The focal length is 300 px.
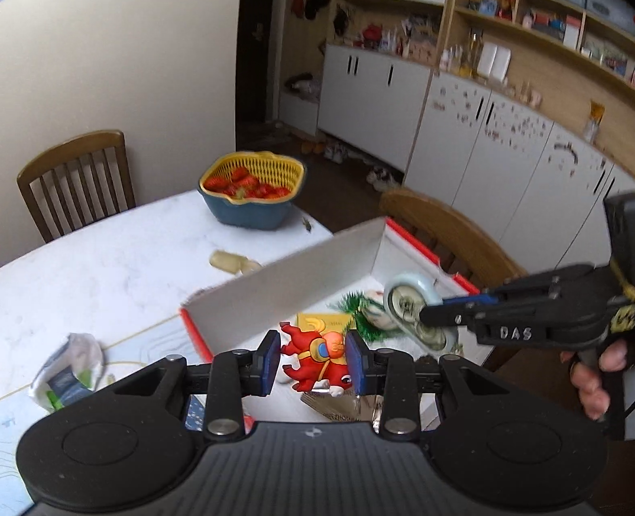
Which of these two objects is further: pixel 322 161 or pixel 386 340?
pixel 322 161

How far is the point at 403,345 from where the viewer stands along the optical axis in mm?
359

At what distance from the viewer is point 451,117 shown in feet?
5.326

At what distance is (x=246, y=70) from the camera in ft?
8.332

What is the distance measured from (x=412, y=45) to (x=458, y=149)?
2.967 ft

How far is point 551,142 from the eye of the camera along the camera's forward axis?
1.190 meters

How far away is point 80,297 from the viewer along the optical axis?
0.362 m

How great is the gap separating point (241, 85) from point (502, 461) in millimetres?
3220

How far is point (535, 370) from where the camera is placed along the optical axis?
1162 mm

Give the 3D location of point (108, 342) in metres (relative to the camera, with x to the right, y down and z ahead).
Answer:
(-0.279, 0.111, 0.323)

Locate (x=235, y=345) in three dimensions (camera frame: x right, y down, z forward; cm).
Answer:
(-9.9, 10.7, 34.9)

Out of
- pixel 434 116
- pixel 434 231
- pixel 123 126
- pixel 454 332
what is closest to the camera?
pixel 454 332

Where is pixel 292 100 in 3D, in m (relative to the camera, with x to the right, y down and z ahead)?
(-0.237, -1.553, 2.695)

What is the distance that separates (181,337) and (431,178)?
1959 millimetres

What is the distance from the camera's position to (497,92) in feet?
4.320

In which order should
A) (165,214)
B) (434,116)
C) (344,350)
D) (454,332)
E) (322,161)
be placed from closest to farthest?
(344,350)
(454,332)
(165,214)
(434,116)
(322,161)

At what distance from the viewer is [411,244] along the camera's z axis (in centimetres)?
37.6

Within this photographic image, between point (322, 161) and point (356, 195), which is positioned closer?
point (356, 195)

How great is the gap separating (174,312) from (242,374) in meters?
0.325

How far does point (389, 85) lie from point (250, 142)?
137.8 centimetres

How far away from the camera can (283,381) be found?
32.3cm

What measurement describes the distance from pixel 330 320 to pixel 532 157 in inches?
65.35

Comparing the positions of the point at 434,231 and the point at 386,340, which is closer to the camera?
the point at 386,340
